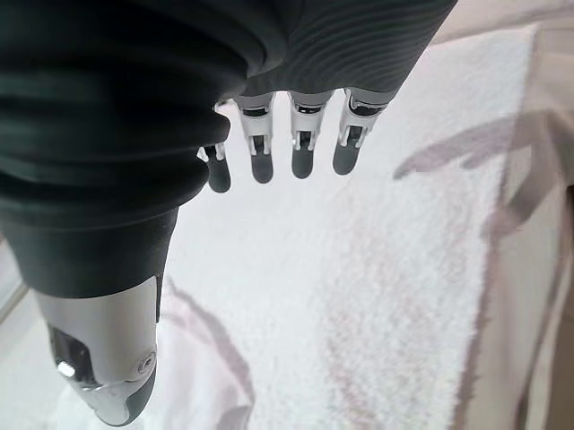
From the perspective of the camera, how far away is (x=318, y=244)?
291 millimetres

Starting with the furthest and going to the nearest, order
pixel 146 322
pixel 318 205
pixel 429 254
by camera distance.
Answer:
pixel 318 205
pixel 429 254
pixel 146 322

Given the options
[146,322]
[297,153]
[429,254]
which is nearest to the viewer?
[146,322]

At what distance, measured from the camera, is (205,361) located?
0.877 feet

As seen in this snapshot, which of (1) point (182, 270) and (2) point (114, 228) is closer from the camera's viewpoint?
(2) point (114, 228)

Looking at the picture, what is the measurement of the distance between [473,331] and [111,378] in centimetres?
26.8

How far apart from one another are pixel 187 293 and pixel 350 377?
20.9 cm

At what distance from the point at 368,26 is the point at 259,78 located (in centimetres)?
3.6

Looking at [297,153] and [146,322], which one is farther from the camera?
[297,153]

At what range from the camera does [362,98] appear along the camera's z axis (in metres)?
0.11

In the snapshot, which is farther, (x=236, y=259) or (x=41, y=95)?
(x=236, y=259)

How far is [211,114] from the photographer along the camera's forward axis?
0.203 ft

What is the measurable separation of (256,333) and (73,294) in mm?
235

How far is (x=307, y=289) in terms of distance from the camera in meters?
0.27

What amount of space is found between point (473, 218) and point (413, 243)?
55 mm

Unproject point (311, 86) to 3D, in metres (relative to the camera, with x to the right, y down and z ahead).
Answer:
(0.013, -0.048, 0.095)

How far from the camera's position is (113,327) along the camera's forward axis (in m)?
0.06

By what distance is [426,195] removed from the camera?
0.890 ft

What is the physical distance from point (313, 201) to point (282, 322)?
5.45 inches

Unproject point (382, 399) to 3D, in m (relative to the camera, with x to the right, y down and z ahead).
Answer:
(0.082, 0.129, 0.215)

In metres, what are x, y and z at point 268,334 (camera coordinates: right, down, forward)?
(-0.004, 0.099, 0.267)

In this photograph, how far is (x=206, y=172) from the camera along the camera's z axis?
0.229 ft

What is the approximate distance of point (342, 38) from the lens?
0.07 m
